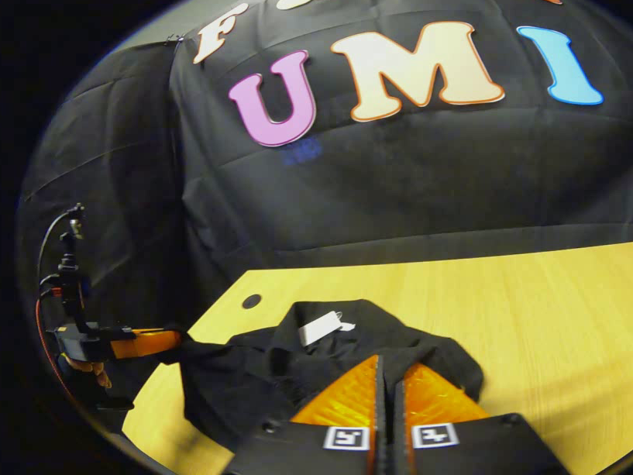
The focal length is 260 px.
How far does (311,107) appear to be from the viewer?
0.580 m

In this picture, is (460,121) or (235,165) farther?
(235,165)

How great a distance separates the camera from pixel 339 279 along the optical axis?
520mm

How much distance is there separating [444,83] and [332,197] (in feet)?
1.427

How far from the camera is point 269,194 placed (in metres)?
0.756

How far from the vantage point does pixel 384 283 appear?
45.2 cm

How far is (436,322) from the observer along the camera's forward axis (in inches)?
12.36

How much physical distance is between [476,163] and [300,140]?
17.36 inches

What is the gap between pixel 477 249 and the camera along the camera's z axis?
563 millimetres

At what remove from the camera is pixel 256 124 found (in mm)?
664

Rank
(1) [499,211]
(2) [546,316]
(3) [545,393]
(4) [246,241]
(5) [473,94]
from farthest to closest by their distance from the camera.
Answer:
(4) [246,241] > (1) [499,211] > (5) [473,94] > (2) [546,316] > (3) [545,393]

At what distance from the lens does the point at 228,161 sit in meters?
0.762

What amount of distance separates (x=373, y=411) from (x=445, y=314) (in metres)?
0.298

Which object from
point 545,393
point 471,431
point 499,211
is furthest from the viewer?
point 499,211

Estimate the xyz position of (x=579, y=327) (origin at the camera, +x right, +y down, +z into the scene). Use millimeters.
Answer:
(328, 121, 172)

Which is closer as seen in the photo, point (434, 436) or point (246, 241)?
point (434, 436)

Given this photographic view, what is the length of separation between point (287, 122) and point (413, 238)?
49.4 centimetres

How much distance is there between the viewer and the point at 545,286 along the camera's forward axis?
26.7 centimetres

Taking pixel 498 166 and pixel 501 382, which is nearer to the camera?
pixel 501 382

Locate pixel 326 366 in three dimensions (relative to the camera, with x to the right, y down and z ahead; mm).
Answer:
(4, 176, 276)

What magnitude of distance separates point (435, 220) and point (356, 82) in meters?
0.442

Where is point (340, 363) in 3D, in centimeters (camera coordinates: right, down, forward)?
(2.2, 17.1, 27.3)

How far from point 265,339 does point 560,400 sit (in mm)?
427
